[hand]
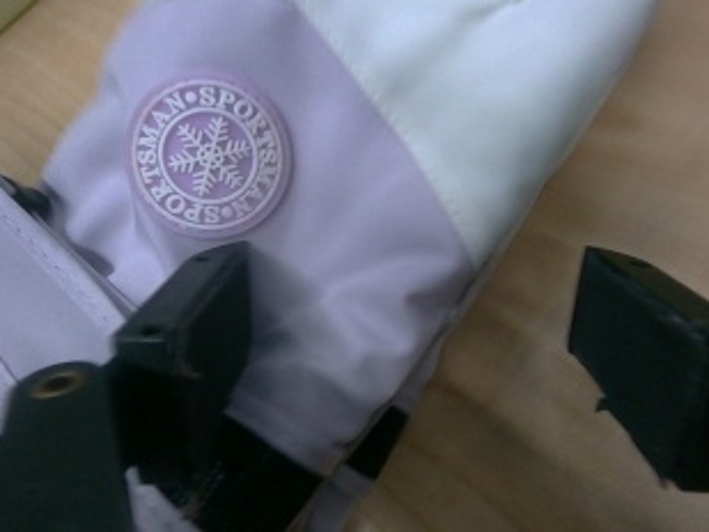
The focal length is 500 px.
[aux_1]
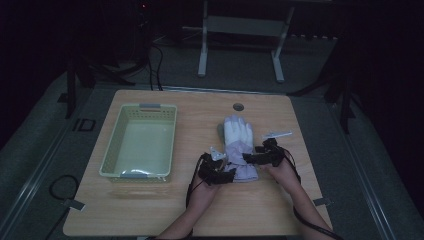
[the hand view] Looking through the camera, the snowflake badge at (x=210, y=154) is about 103 mm away.
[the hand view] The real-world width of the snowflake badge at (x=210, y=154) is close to 34 mm.
